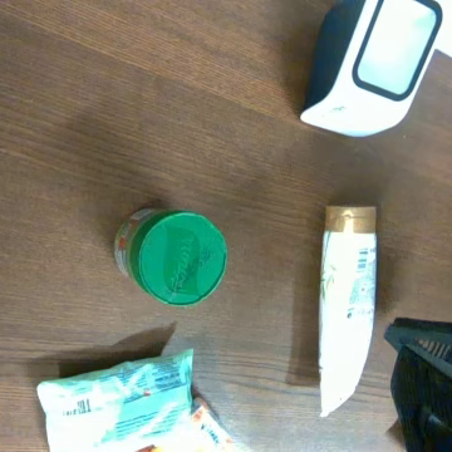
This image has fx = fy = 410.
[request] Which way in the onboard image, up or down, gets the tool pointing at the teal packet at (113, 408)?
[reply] Down.
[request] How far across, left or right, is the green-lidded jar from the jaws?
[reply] Left by 17 millimetres.
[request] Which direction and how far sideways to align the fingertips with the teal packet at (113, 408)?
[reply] Left by 65 millimetres.
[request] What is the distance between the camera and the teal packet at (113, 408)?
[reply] 326 millimetres.
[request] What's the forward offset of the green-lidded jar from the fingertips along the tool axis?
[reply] 174 millimetres.
